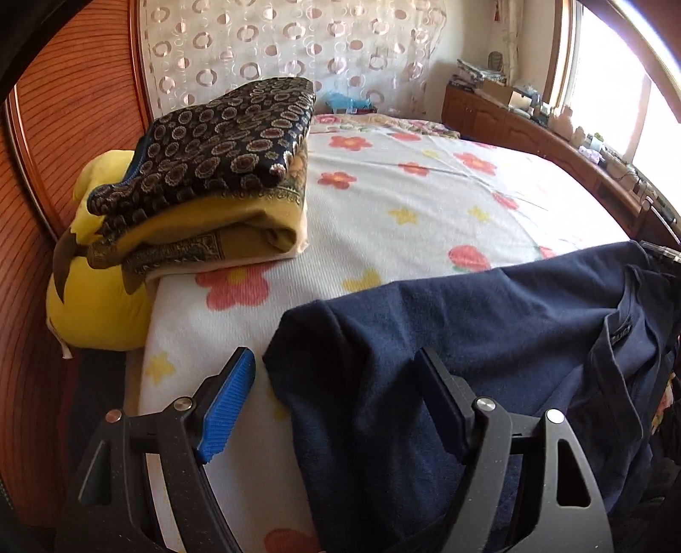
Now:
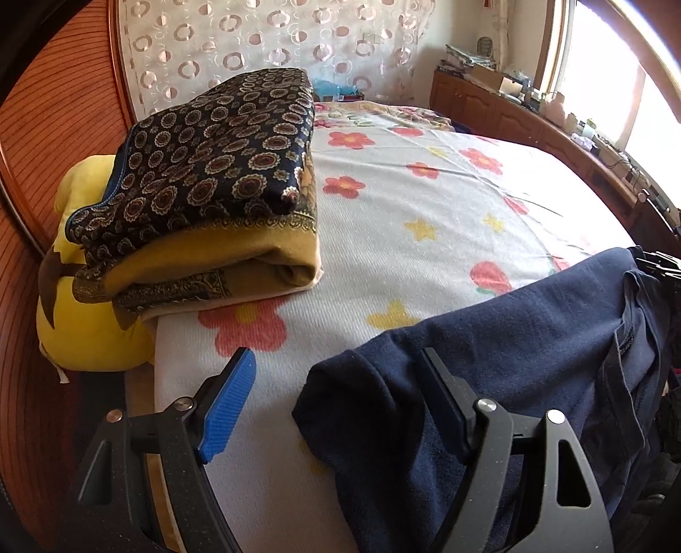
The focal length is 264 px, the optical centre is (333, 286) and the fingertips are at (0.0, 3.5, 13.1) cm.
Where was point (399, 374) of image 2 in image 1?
[360, 322]
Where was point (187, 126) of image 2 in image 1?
[201, 123]
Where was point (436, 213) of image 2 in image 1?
[420, 203]
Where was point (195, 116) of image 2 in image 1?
[208, 115]
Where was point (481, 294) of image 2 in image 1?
[457, 271]
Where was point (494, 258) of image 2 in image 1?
[475, 243]
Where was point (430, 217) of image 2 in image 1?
[414, 206]
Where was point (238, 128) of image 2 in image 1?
[243, 123]
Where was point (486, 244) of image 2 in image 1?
[468, 231]
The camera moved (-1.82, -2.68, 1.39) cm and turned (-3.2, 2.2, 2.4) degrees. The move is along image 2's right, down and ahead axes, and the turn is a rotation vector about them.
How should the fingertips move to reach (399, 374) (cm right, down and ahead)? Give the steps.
In image 1: (360, 322)
Lens distortion: small
Corrected for the turn = (360, 322) rotated by (3.2, -2.2, -2.4) degrees = (351, 306)
Disparity in y = 306 − 374 = -68 px
Pixels from centre = 306 − 286 = 20 px
Depth = (focal length × move down − pixels from centre × move ahead) ÷ disparity = (264 × (-2.68) − 20 × 1.39) ÷ (-68) = (-707.52 − 27.8) ÷ (-68) = -735.32 ÷ (-68) = 10.8 cm
Right of the camera ≈ 2.9 cm
Down from the camera ≈ 3.8 cm
From the fingertips = (right, down, depth) − fingertips = (2.9, 3.8, 10.8) − (0.0, 3.5, 13.1) = (2.9, 0.3, -2.3) cm
Between the fingers? maybe
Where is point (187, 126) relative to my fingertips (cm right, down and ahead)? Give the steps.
In image 1: (201, 123)
Lens distortion: too large to triangulate
Depth ≈ 15.6 cm
Right of the camera ≈ -11.5 cm
Down from the camera ≈ -12.6 cm
From the fingertips = (right, down, depth) − fingertips = (-11.5, -12.6, 15.6) − (0.0, 3.5, 13.1) = (-11.5, -16.1, 2.5) cm
Between the fingers? no
